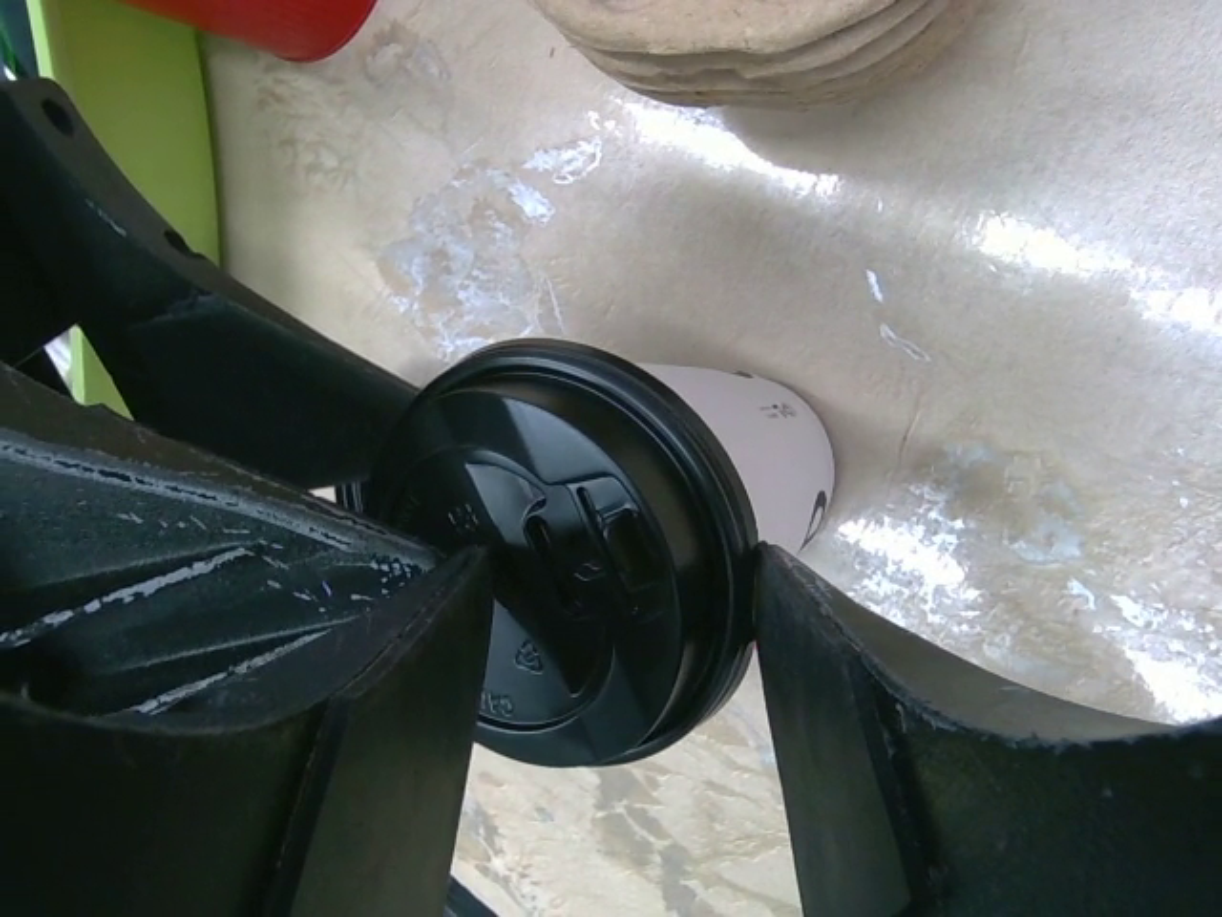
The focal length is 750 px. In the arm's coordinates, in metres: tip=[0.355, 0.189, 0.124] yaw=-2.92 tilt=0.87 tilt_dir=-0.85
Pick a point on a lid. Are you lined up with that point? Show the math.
Lid: at (573, 554)
Going straight down, the gripper lands at: (619, 560)
Offset right in the picture ~ 0.000 m
Offset up in the picture ~ 0.005 m
Picture right, in the arm's axes = (cos(yaw), sin(yaw)) = (cos(-2.92), sin(-2.92)) = (-0.976, -0.220)
Picture up, in the arm's axes = (-sin(yaw), cos(yaw)) = (0.220, -0.976)
Move = offset right * picture right + offset up * picture up = 0.000 * (-0.976, -0.220) + 0.005 * (0.220, -0.976) = (0.001, -0.005) m
Goal = tip + move = (0.355, 0.189) + (0.001, -0.005) = (0.356, 0.184) m
Length of the move = sqrt(0.001**2 + (-0.005)**2) = 0.005 m
Lined up (within 0.02 m)? 0.005 < 0.02, so yes
